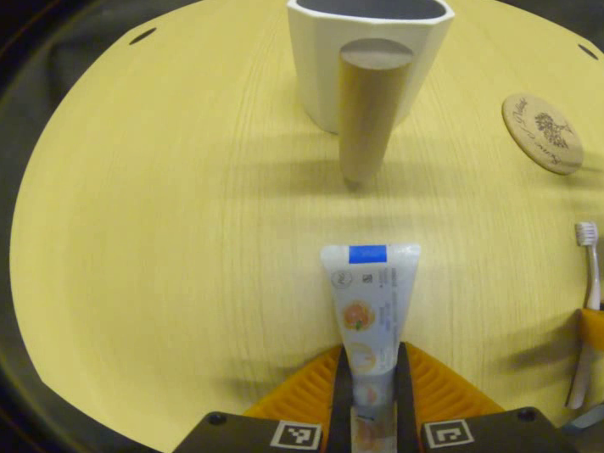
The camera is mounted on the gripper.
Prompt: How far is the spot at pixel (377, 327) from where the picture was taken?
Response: ~111 millimeters

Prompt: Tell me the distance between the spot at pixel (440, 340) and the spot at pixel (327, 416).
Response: ~93 millimeters

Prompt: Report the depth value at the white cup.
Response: ~111 millimeters

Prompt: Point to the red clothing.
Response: The camera can't see the red clothing from here.

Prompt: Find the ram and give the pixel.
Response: I can't see the ram here.

